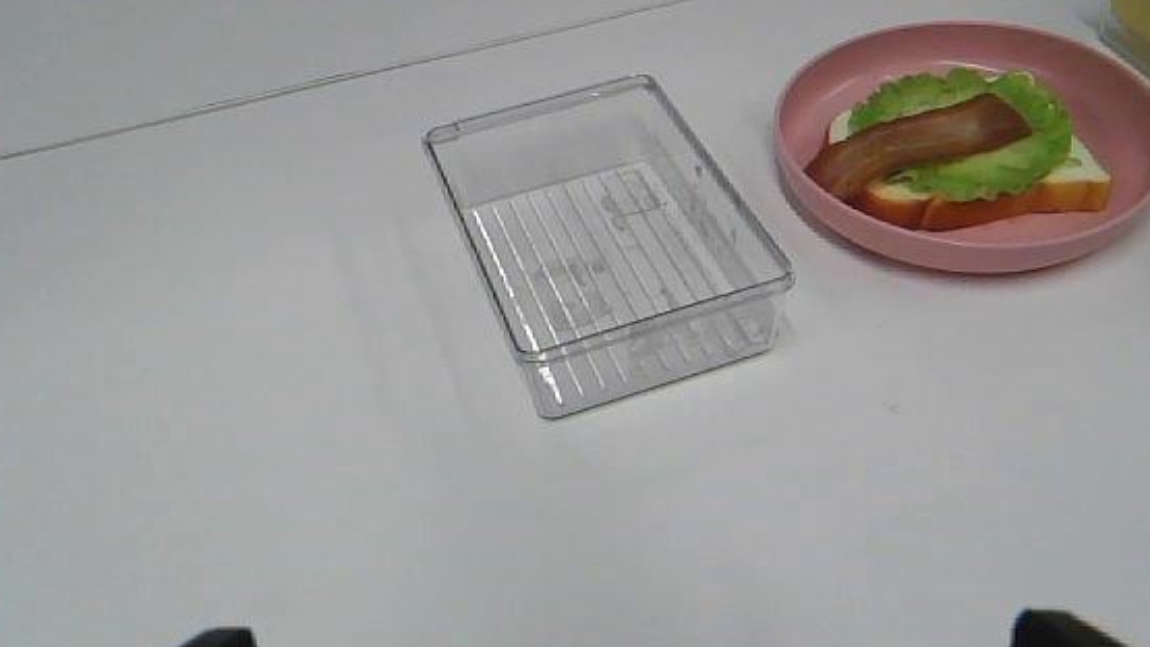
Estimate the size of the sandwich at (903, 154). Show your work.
Actual span: about 14.0 cm
Edges: (806, 167), (1073, 133)
Span in the image = sqrt((1073 - 806)^2 + (167 - 133)^2) = 269 px
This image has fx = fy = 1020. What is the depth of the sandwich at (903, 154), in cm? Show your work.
Depth = focal length * actual span / span in the image = 1020 * 14.0 / 269 = 53.1 cm
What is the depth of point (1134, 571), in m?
0.41
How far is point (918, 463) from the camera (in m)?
0.45
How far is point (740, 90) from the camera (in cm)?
64.8
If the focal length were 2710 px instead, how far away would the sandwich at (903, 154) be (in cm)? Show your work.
Depth = focal length * actual span / span in the image = 2710 * 14.0 / 269 = 141.0 cm
